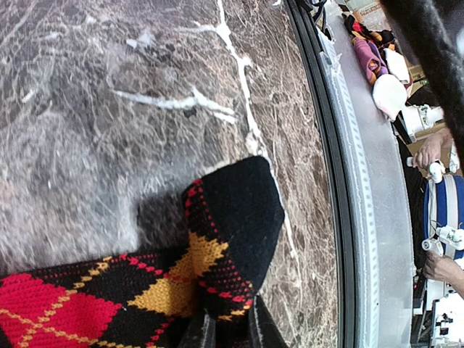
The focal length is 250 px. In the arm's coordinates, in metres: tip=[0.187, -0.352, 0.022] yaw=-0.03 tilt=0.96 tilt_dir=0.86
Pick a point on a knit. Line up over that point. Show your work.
Knit: at (133, 300)
Spot straight below the gripper: (210, 301)
Error right in the picture ≈ -0.038 m
Error up in the picture ≈ 0.006 m
Picture right, in the arm's axes = (cos(yaw), sin(yaw)) = (cos(-0.03), sin(-0.03)) = (1.000, -0.030)
Picture up, in the arm's axes = (-sin(yaw), cos(yaw)) = (0.030, 1.000)
Move = error right * picture right + error up * picture up = -0.038 * (1.000, -0.030) + 0.006 * (0.030, 1.000) = (-0.038, 0.007) m
Goal = tip + move = (0.187, -0.352) + (-0.038, 0.007) = (0.149, -0.345) m
Length of the move = sqrt((-0.038)^2 + 0.007^2) = 0.039 m
Lined up before moving (within 0.02 m)? 0.039 >= 0.02, so no
